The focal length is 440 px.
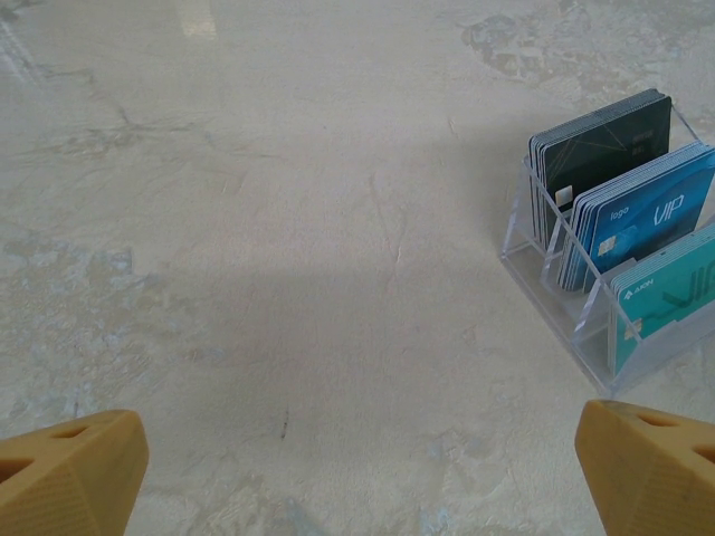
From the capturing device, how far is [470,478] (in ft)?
0.667

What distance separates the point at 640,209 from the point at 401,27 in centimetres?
24.2

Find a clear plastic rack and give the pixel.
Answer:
(555, 293)

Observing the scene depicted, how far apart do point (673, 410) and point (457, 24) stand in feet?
1.044

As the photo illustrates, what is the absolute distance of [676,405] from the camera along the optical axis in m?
0.224

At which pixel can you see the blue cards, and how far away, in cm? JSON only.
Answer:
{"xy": [654, 207], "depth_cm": 21.7}

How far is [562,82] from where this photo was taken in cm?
33.3

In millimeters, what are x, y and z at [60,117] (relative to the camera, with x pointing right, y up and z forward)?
(-198, 100, 292)

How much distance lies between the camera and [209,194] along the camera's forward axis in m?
0.269

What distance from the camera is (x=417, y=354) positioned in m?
0.230

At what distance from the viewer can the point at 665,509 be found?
0.069m

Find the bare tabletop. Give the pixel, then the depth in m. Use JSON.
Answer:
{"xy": [279, 279], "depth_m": 0.245}

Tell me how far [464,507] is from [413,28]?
343 mm

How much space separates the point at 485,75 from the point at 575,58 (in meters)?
0.082

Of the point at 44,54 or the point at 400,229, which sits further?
the point at 44,54

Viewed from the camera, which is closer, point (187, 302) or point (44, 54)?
point (187, 302)

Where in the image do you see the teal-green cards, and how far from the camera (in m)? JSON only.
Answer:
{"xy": [670, 296], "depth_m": 0.213}

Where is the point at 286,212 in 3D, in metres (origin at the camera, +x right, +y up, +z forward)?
(-0.041, 0.032, 0.266)

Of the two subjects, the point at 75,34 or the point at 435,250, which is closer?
the point at 435,250

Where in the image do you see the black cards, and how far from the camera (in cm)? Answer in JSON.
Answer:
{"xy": [609, 145], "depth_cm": 21.6}

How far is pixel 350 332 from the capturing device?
0.233m

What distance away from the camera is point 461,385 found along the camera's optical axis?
22.3cm
